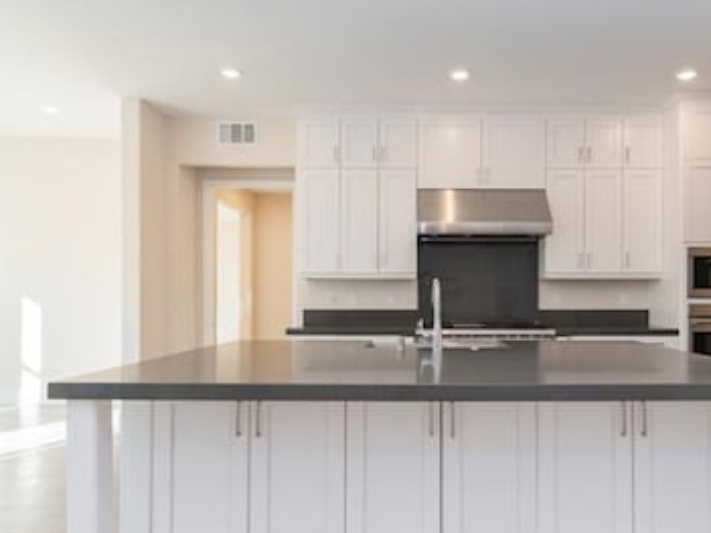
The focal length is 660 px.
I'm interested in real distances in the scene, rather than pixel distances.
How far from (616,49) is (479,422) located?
2.95 meters

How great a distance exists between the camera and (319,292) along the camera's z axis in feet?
18.7

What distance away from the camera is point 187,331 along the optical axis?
6231mm

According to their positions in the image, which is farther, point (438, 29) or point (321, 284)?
point (321, 284)

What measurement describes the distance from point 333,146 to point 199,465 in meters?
3.57

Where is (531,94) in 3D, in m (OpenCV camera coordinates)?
(1.36, -1.31, 4.99)

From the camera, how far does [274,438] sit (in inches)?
89.1

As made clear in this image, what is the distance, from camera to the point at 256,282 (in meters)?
8.64

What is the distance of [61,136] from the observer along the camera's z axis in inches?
278

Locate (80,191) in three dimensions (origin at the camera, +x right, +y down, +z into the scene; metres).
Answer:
(-2.76, -0.74, 7.17)

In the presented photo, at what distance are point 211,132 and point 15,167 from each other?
245 cm

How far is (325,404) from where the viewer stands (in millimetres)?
2269

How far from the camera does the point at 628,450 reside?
2.12m

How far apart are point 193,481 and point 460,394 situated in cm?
112

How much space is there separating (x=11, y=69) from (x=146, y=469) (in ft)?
12.4

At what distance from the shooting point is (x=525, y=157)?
5.28 meters

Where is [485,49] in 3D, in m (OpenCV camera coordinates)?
(0.83, -1.35, 4.15)

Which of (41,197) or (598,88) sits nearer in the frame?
(598,88)

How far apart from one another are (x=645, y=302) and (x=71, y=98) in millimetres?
4987

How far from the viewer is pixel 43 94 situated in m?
5.58

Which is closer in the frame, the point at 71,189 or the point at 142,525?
the point at 142,525

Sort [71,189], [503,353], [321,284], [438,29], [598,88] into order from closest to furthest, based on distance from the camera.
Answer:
[503,353] < [438,29] < [598,88] < [321,284] < [71,189]

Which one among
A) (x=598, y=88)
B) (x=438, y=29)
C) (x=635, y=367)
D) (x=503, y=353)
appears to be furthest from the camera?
(x=598, y=88)
